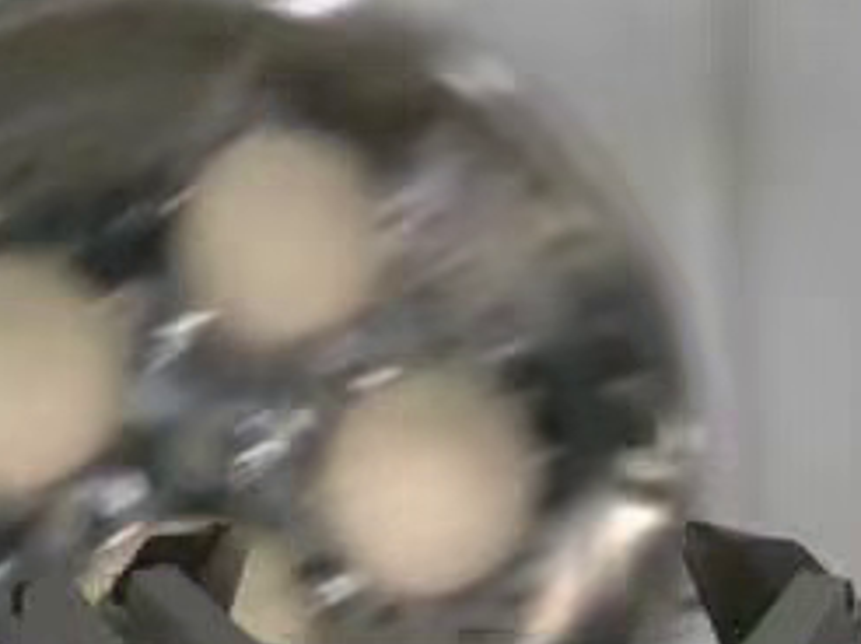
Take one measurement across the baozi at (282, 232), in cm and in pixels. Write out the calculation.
True span ~ 7.1 cm
Opposite edges: (186, 285), (368, 186)
Apparent span = sqrt((368 - 186)**2 + (285 - 186)**2) = 207 px
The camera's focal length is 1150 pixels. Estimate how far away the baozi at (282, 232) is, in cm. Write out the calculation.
Distance = focal length * true span / apparent span = 1150 * 7.1 / 207 = 39.4 cm
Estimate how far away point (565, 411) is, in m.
0.40
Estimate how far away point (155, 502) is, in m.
0.39
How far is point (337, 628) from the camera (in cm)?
38.3
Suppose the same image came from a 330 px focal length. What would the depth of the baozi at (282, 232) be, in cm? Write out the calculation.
Distance = focal length * true span / apparent span = 330 * 7.1 / 207 = 11.3 cm
